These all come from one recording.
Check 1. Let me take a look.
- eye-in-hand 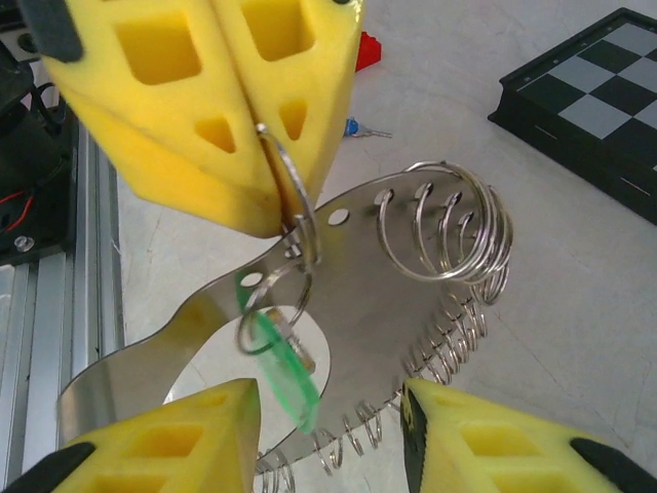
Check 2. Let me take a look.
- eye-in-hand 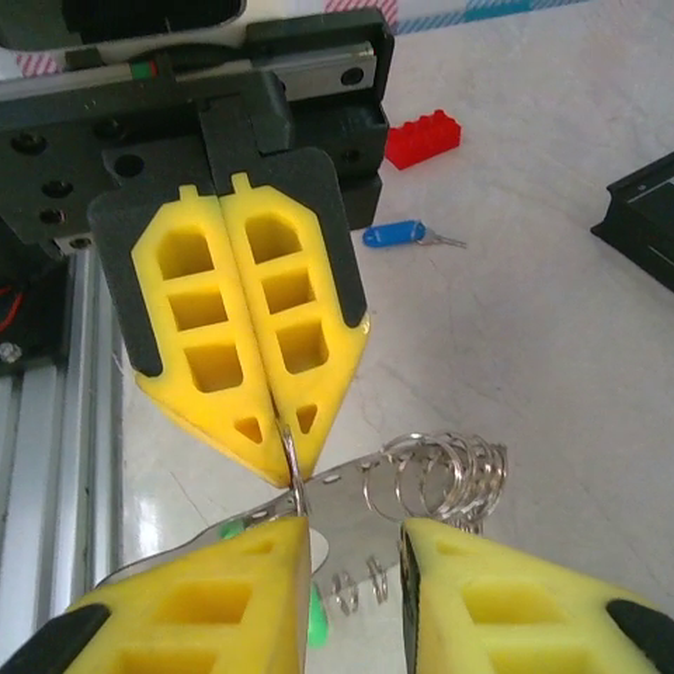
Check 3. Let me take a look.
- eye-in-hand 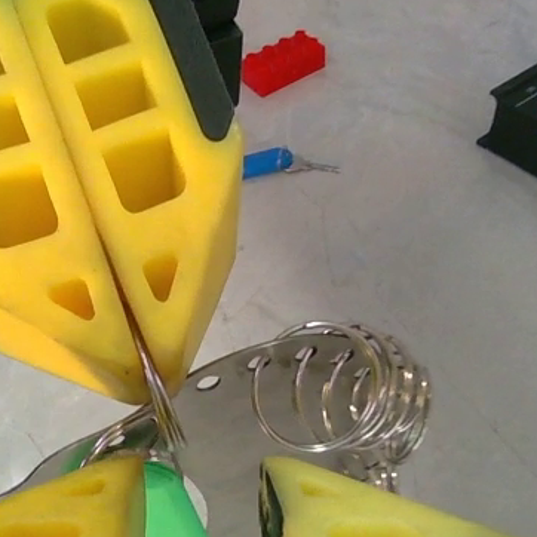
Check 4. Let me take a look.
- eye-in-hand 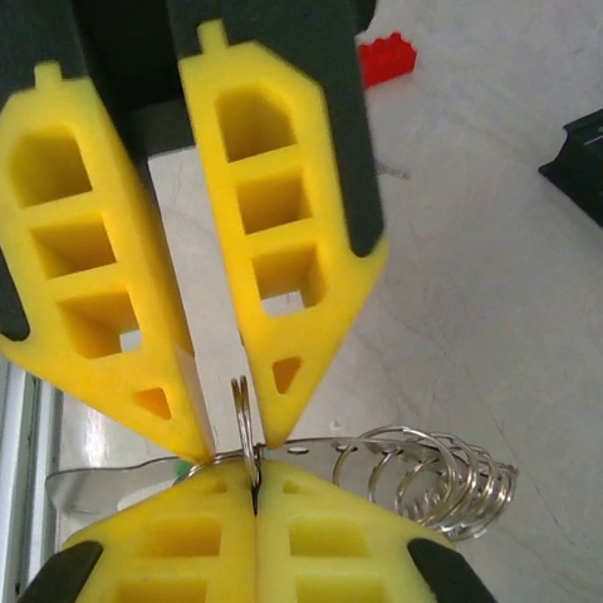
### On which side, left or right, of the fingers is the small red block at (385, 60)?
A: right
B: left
A

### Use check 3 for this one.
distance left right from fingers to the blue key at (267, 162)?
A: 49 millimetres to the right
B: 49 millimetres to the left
A

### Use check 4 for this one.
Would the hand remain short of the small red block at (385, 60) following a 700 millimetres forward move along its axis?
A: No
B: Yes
A

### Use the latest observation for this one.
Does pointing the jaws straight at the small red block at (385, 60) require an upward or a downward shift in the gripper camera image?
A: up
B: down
A

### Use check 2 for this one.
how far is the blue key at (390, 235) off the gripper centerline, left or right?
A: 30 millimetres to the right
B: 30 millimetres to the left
A

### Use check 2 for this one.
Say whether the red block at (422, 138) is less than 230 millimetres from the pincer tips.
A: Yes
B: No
B

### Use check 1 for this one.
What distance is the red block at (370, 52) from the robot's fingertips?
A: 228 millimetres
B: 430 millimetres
B

